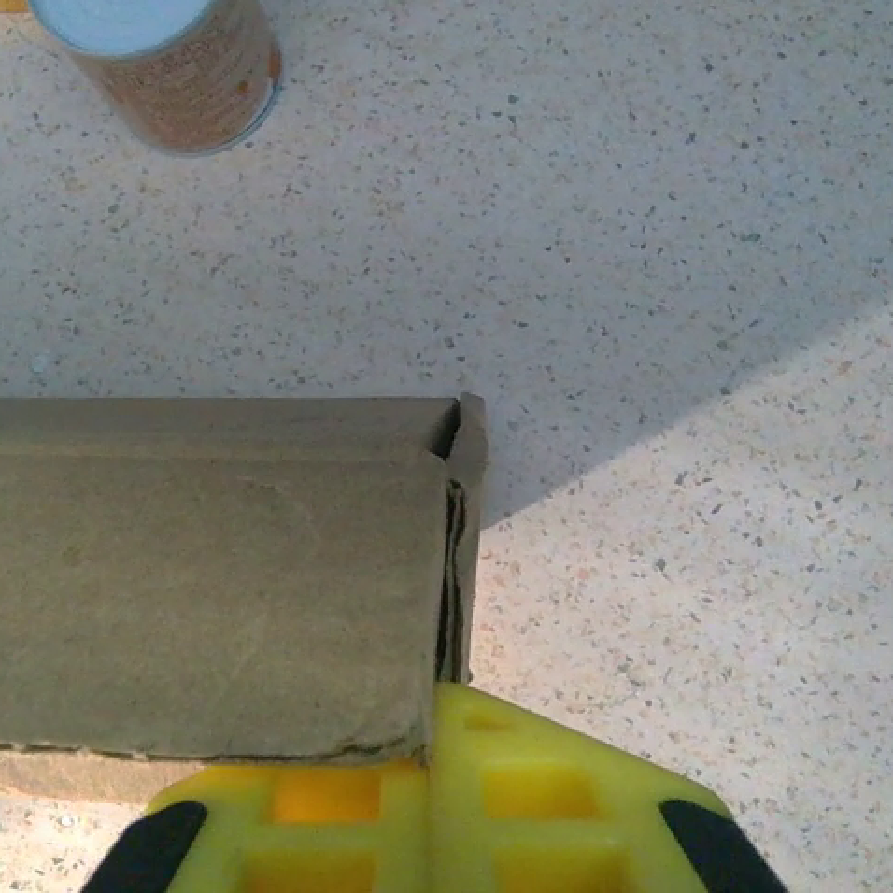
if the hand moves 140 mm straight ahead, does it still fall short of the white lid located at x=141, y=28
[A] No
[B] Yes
[B] Yes
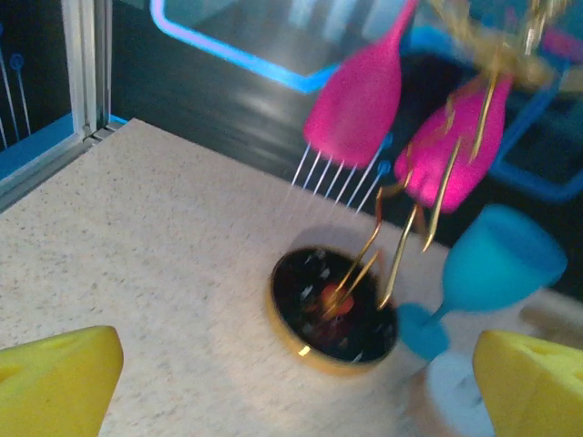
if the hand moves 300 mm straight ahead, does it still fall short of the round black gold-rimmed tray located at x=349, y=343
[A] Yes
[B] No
[B] No
